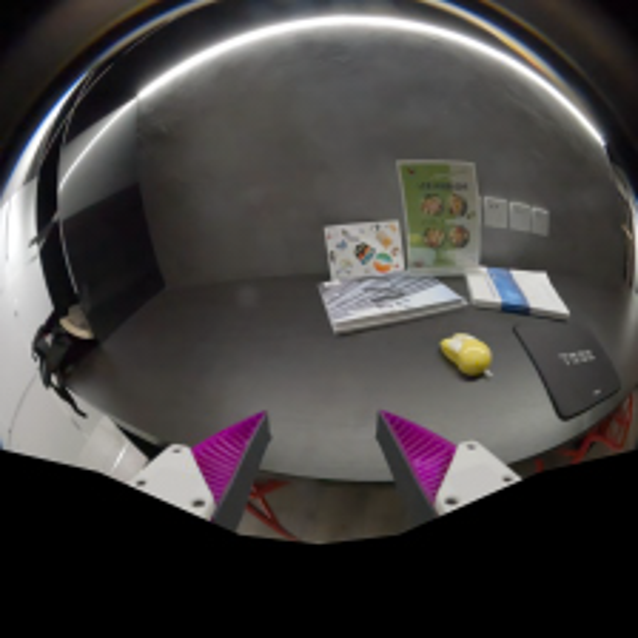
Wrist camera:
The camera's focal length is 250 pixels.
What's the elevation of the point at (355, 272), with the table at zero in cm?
approx. 2.0 cm

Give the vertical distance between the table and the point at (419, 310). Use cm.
approx. 1.6 cm

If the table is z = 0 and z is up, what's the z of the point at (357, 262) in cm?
approx. 4.5 cm

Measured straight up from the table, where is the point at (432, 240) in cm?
approx. 11.0 cm

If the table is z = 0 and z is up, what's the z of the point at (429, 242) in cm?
approx. 10.3 cm

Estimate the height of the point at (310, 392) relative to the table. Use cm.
approx. 0.0 cm

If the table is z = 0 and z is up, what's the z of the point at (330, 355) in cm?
approx. 0.0 cm

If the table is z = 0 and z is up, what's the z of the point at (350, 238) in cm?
approx. 11.3 cm

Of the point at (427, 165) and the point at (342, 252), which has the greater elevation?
the point at (427, 165)

